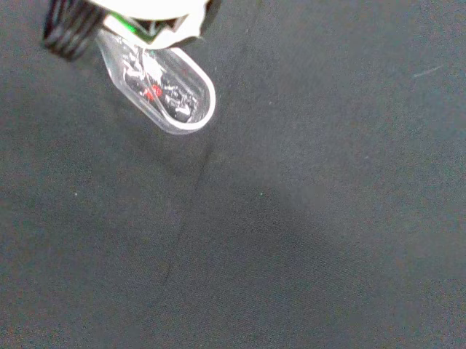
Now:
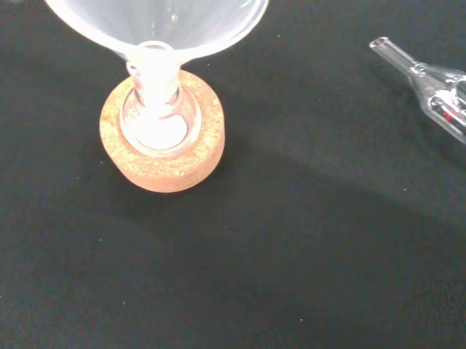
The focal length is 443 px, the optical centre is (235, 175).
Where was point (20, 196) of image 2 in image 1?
out of view
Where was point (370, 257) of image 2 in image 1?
[10, 294]
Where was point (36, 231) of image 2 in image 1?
out of view
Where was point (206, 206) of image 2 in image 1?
out of view
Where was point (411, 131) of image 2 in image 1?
[98, 112]
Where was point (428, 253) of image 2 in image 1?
[100, 280]
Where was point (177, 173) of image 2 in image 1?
out of view
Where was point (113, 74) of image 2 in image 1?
out of view
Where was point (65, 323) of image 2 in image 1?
out of view
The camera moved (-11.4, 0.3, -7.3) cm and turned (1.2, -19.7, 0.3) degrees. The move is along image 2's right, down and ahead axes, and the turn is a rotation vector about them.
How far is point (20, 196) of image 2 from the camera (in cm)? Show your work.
In image 1: out of view, so can't triangulate
Depth by eye ≈ 29.9 cm
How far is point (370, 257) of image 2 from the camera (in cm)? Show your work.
In image 1: (10, 294)
Lens distortion: small
Corrected for the turn = (10, 294) rotated by (-1.2, 19.7, -0.3) degrees = (179, 292)
Shift in x = 179 - 370 = -191 px
Pixels from centre = 179 - 235 = -56 px
Depth = (focal length * move right - pixels from centre * move ahead) / shift = (443 * (-11.4) - (-56) * (-7.3)) / (-191) = (-5050.2 - 408.8) / (-191) = -5459 / (-191) = 28.6 cm
